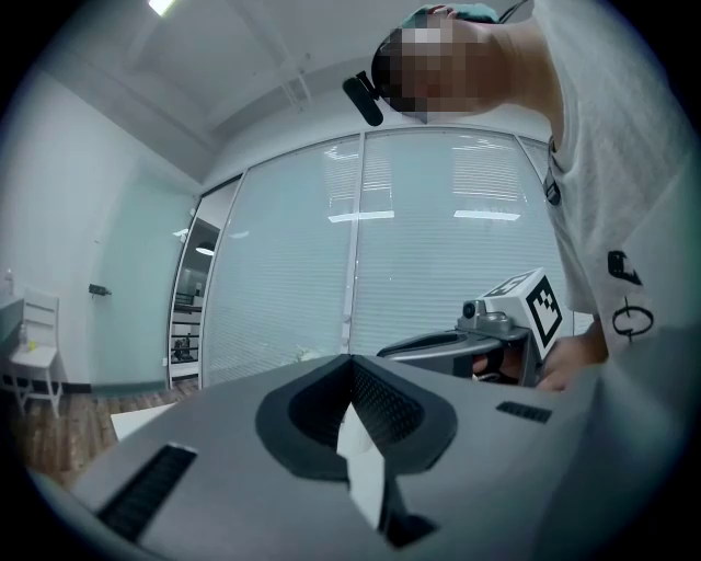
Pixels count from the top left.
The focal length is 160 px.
1. how much behind the spot at pixel [500, 276] is the spot at pixel [211, 345]
Answer in inches.
~13.8 inches
2. Distance of the spot at pixel [268, 153] from the lens in inches?
~45.7 inches
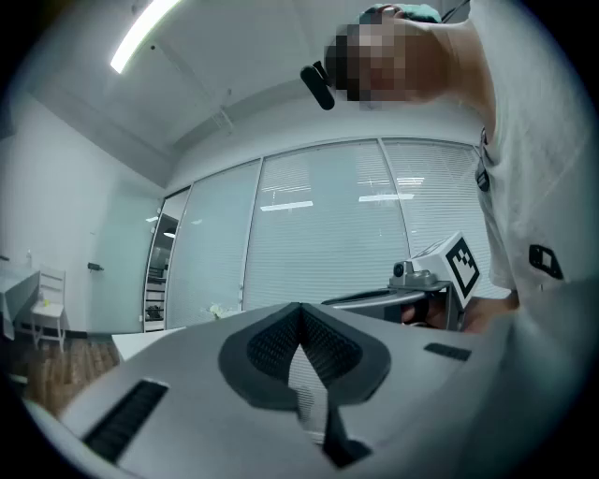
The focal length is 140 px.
3. how much behind the spot at pixel [329, 263] is the spot at pixel [205, 258]
Answer in inches.
~11.2 inches
4. Distance of the spot at pixel [236, 220] from the lens in inches?
~45.2 inches
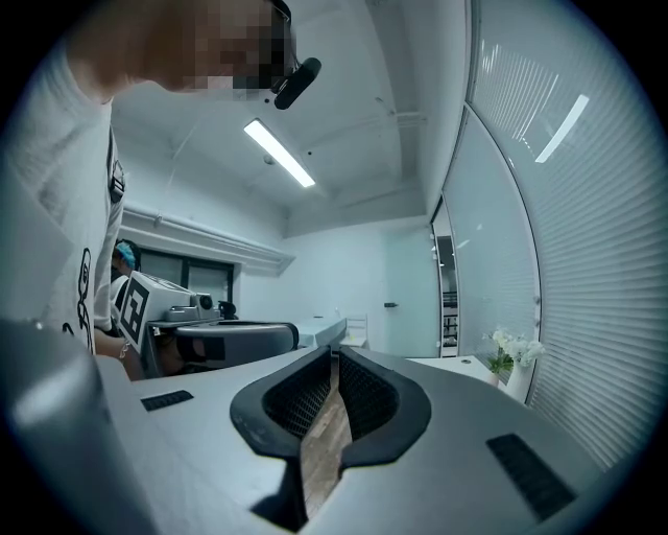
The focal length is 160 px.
5. Distance of the spot at pixel [477, 287] from the lens in inches?
~39.9 inches
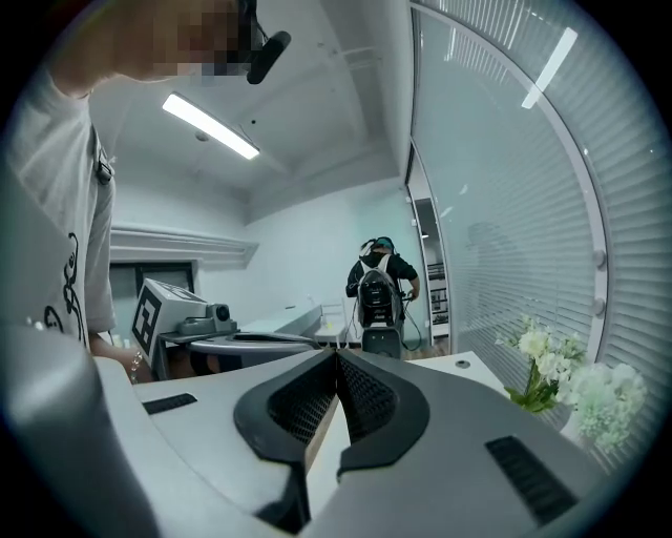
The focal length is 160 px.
6. Distance of the spot at pixel [296, 267] from the lens in inches?
~103.6 inches
